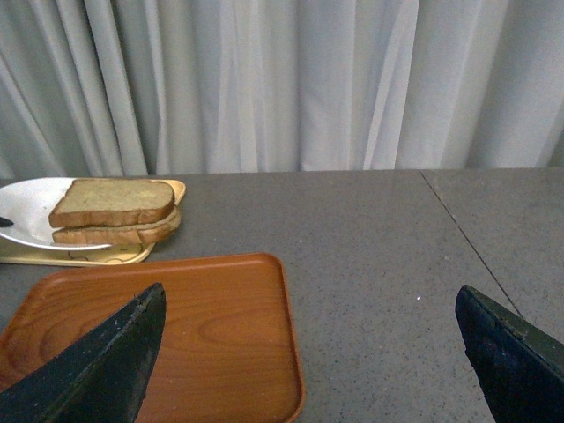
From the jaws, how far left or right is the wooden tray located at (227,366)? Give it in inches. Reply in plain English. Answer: To line the gripper up with the wooden tray located at (227,366), it needs to move 2.4 inches to the left.
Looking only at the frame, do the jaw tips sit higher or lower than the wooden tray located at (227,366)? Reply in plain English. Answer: In the frame, the jaw tips appear higher than the wooden tray located at (227,366).
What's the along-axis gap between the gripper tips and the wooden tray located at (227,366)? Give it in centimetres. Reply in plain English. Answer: The fingertips would draw even with the wooden tray located at (227,366) after a forward move of 14.6 centimetres.
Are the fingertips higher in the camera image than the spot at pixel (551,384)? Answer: Yes.
